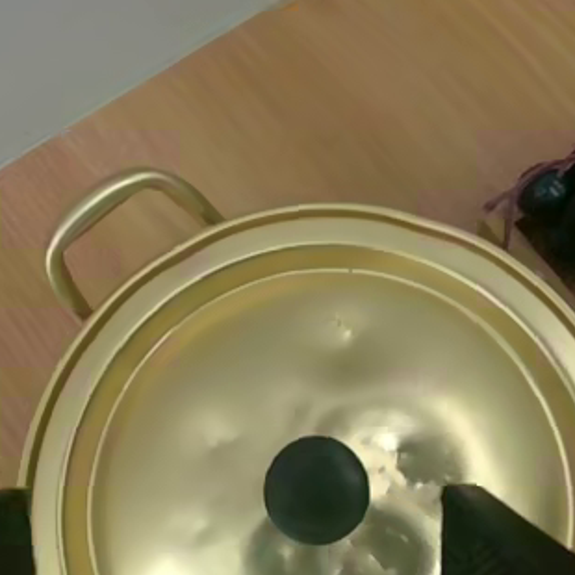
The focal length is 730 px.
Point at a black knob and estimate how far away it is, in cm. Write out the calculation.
Location: (318, 481)
Endpoints: (316, 436), (316, 544)
Size in the image = 544 - 436 = 108 px
Real size ≈ 2.5 cm
Distance from the camera = focal length · real size / size in the image = 730 · 2.5 / 108 = 16.9 cm
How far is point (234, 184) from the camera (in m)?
0.303
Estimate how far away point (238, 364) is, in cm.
20.6
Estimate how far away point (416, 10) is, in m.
0.320
